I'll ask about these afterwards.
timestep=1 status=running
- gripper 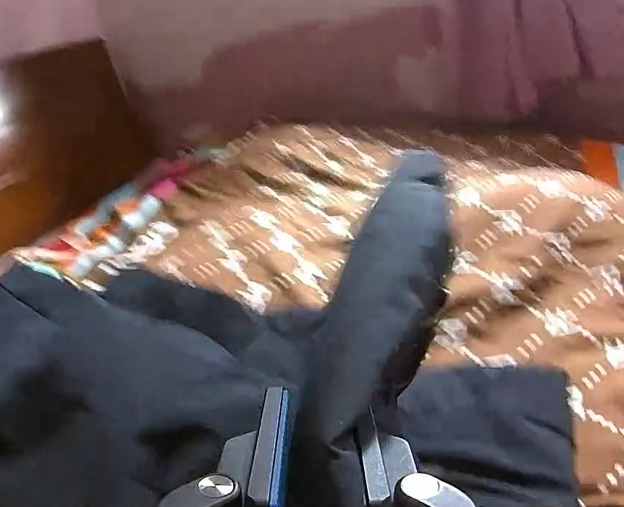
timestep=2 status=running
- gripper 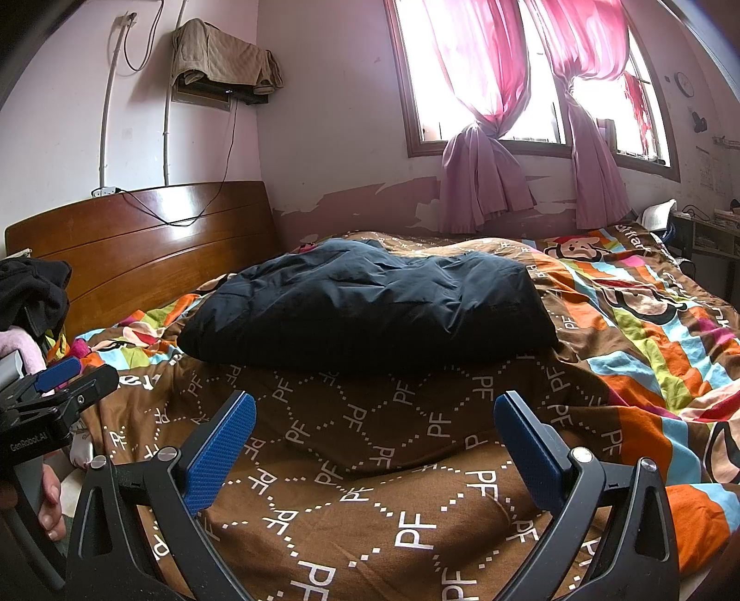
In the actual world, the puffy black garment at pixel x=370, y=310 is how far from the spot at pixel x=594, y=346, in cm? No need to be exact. approximately 32 cm
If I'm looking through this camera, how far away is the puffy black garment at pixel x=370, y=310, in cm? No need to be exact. approximately 33 cm
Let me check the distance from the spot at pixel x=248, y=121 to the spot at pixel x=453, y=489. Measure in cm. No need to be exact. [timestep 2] approximately 196 cm
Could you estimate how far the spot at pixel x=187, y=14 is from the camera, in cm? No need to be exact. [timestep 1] approximately 116 cm
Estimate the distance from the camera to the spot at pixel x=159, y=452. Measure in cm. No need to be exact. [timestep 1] approximately 16 cm
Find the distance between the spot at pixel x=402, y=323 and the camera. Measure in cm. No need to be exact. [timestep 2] approximately 33 cm
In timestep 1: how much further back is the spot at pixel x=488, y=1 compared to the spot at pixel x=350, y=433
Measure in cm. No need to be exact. approximately 74 cm
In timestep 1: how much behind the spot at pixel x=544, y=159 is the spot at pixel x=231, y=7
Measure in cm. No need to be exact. approximately 35 cm
